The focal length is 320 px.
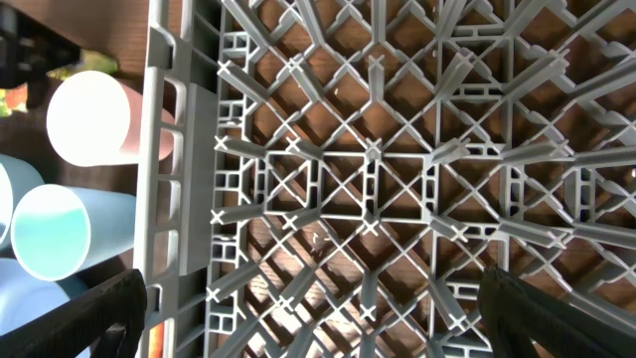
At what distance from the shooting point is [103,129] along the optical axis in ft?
0.832

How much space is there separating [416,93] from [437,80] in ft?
0.066

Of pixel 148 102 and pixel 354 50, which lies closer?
pixel 148 102

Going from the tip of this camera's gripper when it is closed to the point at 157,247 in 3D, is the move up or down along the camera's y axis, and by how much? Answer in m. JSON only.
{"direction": "down", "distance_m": 0.022}

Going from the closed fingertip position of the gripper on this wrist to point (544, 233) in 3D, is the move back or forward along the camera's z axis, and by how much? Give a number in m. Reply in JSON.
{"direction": "forward", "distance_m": 0.097}

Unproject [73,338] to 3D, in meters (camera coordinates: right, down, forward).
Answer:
(-0.048, 0.032, 0.063)

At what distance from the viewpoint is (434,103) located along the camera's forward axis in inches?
10.78

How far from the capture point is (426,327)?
0.893ft

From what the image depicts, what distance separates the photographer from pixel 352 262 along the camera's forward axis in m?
0.286

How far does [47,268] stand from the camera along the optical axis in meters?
0.266

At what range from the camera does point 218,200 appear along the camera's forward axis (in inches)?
12.24

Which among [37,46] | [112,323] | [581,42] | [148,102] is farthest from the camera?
[37,46]

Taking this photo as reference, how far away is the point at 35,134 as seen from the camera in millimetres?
368

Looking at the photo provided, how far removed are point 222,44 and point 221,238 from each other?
18.5 centimetres

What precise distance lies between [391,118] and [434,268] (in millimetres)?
133

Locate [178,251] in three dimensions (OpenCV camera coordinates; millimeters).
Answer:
(-112, 61, 264)

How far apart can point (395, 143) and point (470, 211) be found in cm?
8.5

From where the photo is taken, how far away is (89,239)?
0.254m

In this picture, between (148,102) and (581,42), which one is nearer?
(148,102)

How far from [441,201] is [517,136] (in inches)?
3.16

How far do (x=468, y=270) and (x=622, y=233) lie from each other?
10.4 cm

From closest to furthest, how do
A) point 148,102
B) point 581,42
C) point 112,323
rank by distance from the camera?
point 112,323 → point 148,102 → point 581,42

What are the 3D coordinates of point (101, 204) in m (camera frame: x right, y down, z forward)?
(-0.182, 0.023, 0.274)

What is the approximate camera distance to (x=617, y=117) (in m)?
0.242

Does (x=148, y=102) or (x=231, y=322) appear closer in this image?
(x=148, y=102)

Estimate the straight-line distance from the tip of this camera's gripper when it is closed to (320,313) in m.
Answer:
0.221

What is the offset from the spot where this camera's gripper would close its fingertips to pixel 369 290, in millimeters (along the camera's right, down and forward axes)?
(41, 50, 145)
